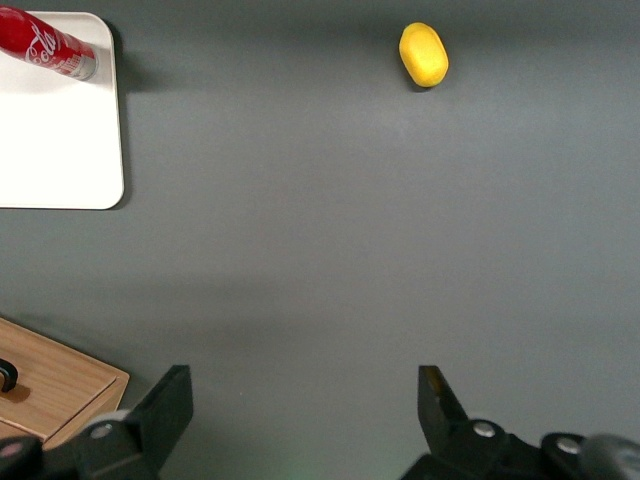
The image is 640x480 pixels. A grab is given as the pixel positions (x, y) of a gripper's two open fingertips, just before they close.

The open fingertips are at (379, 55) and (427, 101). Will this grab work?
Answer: No

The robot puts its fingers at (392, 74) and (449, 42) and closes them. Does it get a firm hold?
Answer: Yes

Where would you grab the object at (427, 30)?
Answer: [[397, 34], [445, 80]]

